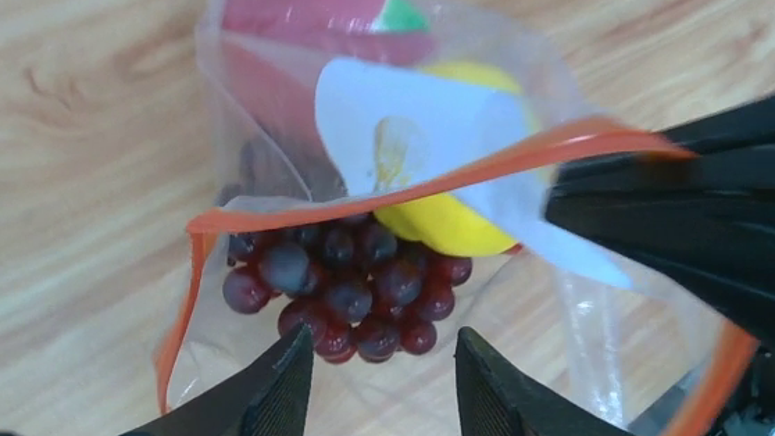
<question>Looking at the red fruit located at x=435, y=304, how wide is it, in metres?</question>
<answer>0.018 metres</answer>
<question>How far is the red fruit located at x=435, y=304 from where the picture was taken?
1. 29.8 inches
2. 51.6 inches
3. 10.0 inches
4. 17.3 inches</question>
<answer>3</answer>
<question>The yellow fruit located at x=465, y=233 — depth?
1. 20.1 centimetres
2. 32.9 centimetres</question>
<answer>1</answer>
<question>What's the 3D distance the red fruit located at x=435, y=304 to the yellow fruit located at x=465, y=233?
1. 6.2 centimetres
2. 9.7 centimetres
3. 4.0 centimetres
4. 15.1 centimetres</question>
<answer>1</answer>
